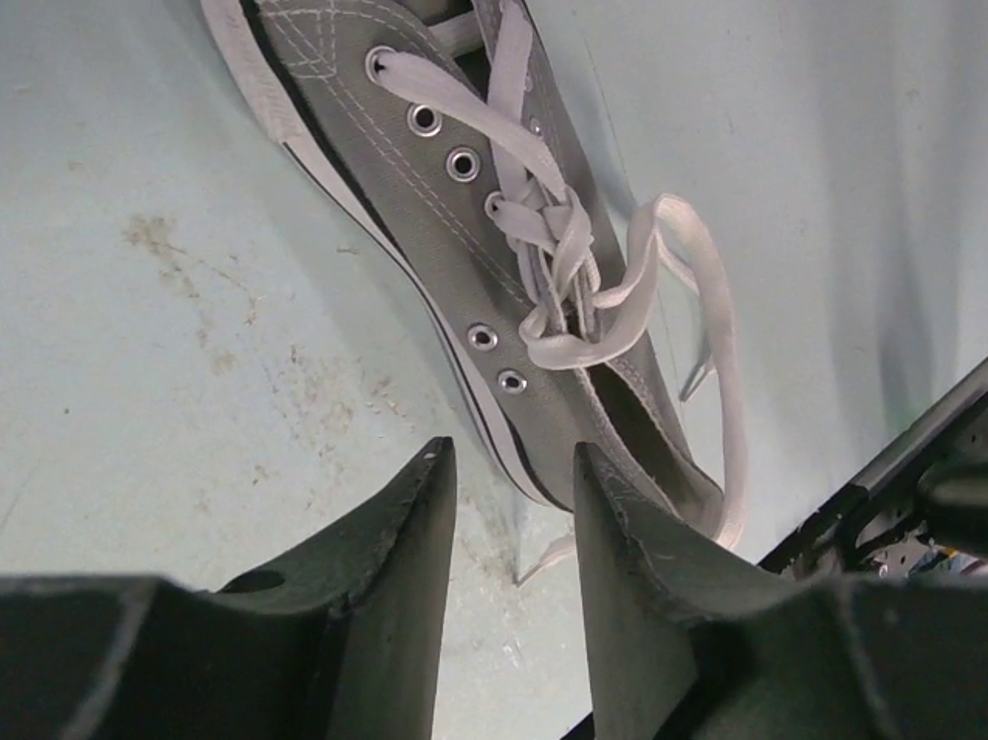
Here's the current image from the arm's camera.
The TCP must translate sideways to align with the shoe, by 1 in left.
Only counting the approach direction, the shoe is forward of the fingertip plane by 3 in.
